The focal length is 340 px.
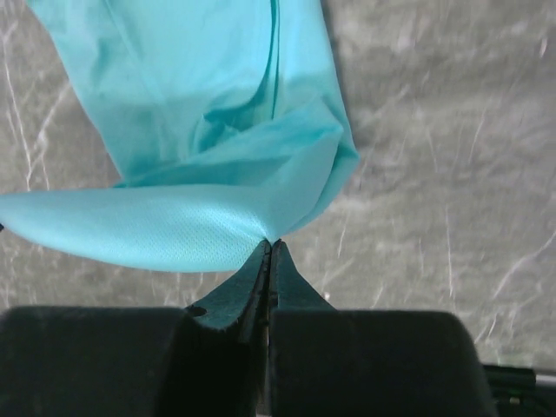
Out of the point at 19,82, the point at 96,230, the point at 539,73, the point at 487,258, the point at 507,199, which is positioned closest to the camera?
the point at 96,230

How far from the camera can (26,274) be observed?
0.47m

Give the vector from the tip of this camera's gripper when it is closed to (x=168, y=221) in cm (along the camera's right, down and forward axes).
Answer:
(-5.0, -1.2, 1.4)

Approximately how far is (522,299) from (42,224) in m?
0.36

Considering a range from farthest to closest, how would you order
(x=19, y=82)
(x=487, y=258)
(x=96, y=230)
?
1. (x=19, y=82)
2. (x=487, y=258)
3. (x=96, y=230)

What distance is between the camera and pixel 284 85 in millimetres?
258

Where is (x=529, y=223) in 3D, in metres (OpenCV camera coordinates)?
(0.191, 0.013, 0.264)

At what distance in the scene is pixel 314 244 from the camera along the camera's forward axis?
1.062 ft

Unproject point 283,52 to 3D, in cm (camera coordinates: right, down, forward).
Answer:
(-0.1, -11.3, 24.9)

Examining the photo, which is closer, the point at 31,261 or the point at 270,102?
the point at 270,102

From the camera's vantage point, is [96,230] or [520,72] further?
[520,72]

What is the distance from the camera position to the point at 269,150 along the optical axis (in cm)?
26.3

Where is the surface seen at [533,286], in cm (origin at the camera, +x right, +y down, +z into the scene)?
(20.9, 6.7, 28.4)

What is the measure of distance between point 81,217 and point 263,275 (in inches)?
4.77

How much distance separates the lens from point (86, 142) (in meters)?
0.35

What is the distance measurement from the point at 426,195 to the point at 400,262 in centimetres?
6.8

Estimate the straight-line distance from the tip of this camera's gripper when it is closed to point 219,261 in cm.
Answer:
2.9

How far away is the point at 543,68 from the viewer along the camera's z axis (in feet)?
0.73

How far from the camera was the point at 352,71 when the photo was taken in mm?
255

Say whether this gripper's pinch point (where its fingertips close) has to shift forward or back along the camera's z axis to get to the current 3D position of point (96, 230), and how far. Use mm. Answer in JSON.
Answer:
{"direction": "forward", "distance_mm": 22}

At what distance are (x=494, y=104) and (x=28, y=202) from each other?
0.977 feet

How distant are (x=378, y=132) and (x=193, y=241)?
0.573ft

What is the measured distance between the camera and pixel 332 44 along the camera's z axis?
0.823 ft

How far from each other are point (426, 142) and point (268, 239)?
175 millimetres

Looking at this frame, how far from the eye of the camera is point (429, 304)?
317 millimetres

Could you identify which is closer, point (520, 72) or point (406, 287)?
point (520, 72)

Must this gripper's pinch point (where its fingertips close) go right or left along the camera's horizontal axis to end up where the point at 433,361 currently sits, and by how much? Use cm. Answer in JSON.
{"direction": "right", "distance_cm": 1.9}
